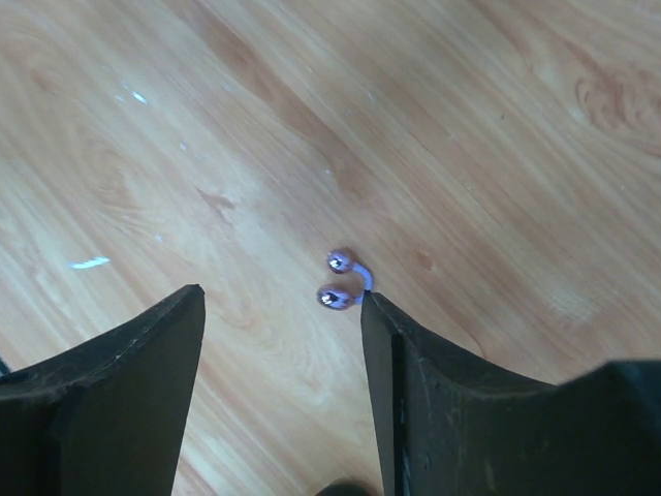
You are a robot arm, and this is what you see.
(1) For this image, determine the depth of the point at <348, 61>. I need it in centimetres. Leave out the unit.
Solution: 21.0
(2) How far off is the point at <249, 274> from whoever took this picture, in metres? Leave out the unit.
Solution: 0.239
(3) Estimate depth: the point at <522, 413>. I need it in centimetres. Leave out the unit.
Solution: 4.5
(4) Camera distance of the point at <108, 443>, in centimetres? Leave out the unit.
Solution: 7.4
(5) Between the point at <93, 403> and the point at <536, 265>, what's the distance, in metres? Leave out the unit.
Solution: 0.189
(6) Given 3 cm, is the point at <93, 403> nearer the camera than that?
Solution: no
